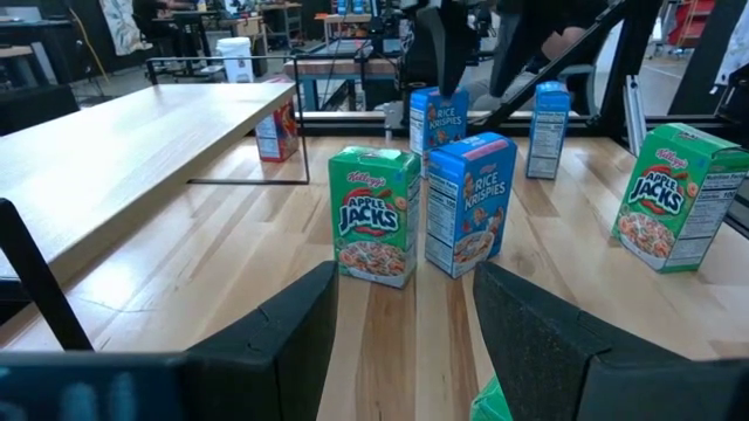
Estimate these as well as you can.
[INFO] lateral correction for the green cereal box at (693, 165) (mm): right: 261
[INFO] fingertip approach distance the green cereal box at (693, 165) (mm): 221
